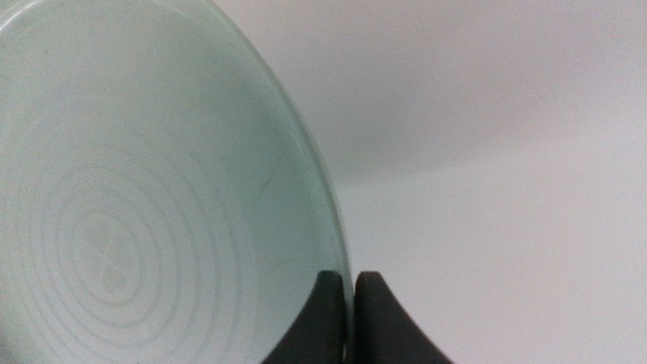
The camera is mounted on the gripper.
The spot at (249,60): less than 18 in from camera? yes
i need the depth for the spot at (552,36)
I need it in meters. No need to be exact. about 0.20 m
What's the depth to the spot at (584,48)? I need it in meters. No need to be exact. about 0.19 m
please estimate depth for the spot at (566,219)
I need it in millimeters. about 198 mm
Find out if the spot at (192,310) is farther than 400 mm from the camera no
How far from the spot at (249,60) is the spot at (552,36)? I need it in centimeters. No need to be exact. about 15 cm
